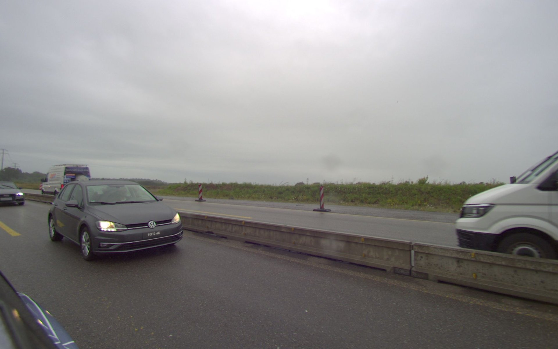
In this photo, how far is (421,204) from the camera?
711 inches

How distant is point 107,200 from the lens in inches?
295

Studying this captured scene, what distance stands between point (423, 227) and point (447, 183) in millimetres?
12004

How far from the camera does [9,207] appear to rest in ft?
55.1

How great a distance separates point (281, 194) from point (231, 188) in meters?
8.11

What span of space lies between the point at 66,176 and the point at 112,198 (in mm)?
15272

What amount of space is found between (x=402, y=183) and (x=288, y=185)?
9.93 metres

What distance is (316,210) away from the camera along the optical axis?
14075mm

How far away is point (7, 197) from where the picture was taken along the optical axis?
17.2m

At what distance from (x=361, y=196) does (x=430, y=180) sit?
461 cm

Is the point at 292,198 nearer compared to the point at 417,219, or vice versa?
the point at 417,219

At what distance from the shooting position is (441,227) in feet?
29.9

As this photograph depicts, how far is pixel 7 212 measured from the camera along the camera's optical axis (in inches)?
556

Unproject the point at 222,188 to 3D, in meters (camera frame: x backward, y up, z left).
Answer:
(-33.13, -1.66, 5.96)

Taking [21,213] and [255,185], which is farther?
[255,185]

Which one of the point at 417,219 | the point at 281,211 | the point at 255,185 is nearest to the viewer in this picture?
the point at 417,219

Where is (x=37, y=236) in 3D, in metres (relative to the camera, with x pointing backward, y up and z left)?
(-7.73, -1.62, 6.32)

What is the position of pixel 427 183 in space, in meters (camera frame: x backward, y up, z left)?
(-21.37, -0.73, -11.28)

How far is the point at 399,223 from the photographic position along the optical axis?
9.89 meters

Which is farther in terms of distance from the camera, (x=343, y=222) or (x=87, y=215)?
(x=343, y=222)

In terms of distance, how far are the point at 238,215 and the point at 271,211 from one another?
2007mm

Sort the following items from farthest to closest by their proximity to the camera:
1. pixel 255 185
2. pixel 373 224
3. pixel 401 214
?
pixel 255 185 → pixel 401 214 → pixel 373 224

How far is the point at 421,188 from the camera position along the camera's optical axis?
768 inches
